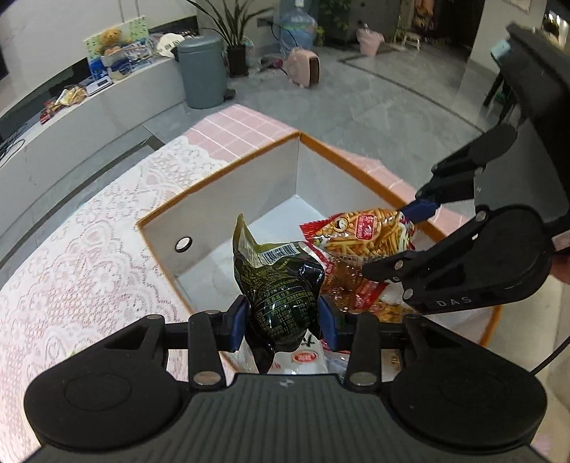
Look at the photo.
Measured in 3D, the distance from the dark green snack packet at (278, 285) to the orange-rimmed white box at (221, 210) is 18 cm.
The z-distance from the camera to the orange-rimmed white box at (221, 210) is 29 cm.
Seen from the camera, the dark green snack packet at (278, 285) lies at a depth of 14 cm.
